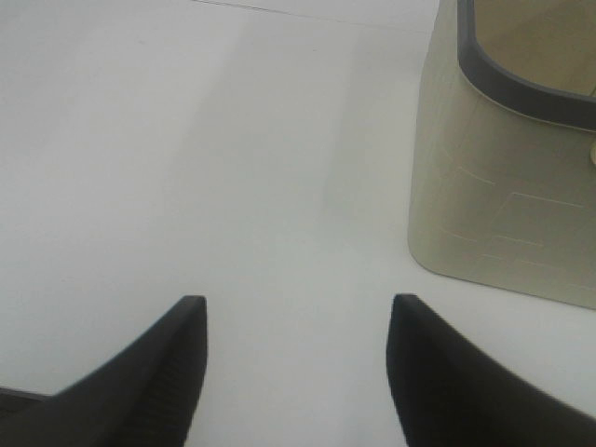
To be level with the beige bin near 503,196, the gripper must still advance 200 mm.
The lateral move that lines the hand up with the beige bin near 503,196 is 146 mm to the right.
